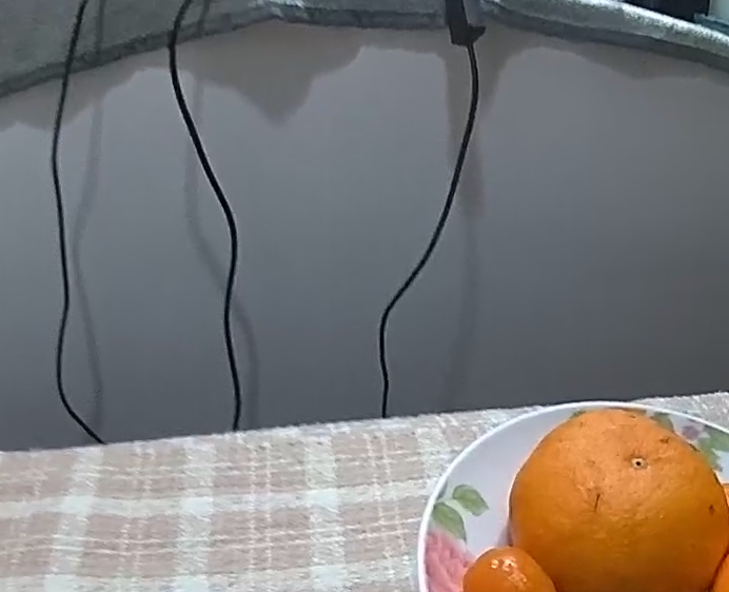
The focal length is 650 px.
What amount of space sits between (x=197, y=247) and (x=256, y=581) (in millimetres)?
266

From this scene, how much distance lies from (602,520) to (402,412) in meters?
0.355

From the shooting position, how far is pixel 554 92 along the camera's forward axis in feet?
1.333

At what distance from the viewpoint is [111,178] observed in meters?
0.390

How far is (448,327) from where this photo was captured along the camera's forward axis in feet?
1.589

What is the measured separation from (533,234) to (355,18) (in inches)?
7.87

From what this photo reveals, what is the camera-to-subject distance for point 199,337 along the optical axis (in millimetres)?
455

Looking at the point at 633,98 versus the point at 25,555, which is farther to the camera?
the point at 633,98

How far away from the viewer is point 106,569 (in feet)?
0.664

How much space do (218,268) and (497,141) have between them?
7.95 inches

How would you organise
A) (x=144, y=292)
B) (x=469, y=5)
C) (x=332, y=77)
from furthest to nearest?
(x=144, y=292) > (x=332, y=77) > (x=469, y=5)

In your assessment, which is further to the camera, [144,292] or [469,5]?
[144,292]

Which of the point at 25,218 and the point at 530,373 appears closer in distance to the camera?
the point at 25,218

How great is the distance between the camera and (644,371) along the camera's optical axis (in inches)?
20.98

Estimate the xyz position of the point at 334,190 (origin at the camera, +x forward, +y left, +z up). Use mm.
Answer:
(422, 21, 70)

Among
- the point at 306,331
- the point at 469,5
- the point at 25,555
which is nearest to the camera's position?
the point at 25,555

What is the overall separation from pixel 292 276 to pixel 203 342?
0.080m

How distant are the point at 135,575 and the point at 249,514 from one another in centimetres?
5.0

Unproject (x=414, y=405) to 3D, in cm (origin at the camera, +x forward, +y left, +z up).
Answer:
(51.3, -4.0, -8.7)

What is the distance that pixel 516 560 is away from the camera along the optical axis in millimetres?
166

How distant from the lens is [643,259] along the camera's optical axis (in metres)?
0.479

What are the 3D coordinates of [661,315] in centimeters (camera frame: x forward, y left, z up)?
(50.8, -24.8, -0.9)

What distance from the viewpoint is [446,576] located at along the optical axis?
17.5 cm
